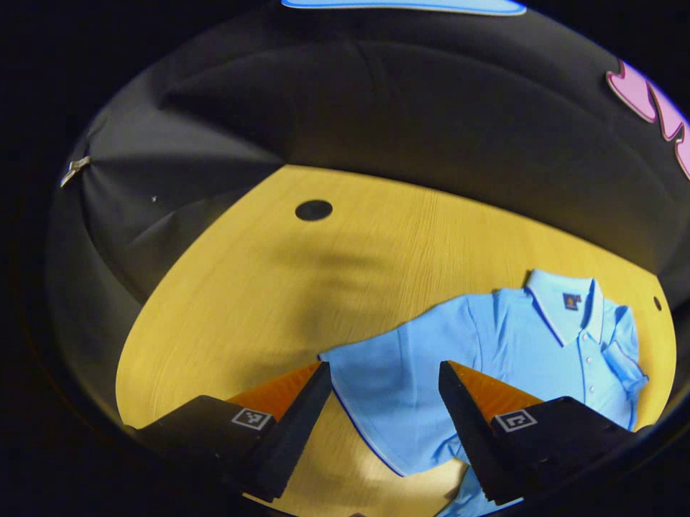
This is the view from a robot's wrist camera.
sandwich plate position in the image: Sandwich plate not found
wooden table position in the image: column 252, row 301
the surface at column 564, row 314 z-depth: 18cm
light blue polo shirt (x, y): column 525, row 344
